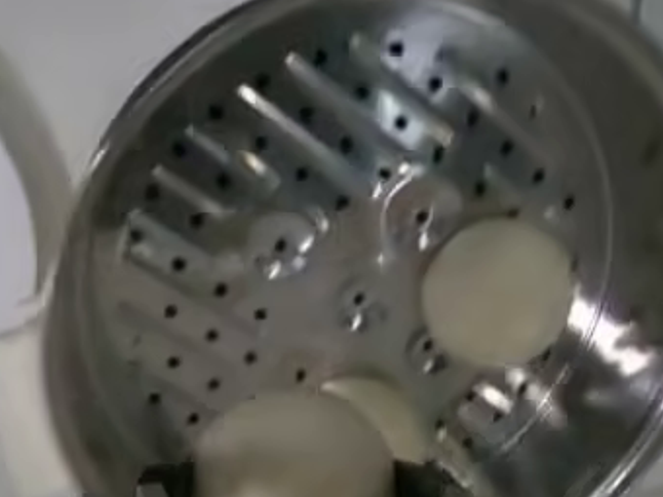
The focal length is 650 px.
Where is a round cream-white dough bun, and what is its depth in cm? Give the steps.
Pixel: (500, 283)
Opposite edges: (422, 292), (574, 292)
Span in pixels = 574 - 422 = 152 px
True span: about 7.4 cm
Distance from the camera = focal length * true span / span in pixels = 650 * 7.4 / 152 = 31.6 cm
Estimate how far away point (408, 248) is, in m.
0.329
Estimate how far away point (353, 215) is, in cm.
31.8
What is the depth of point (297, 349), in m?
0.343
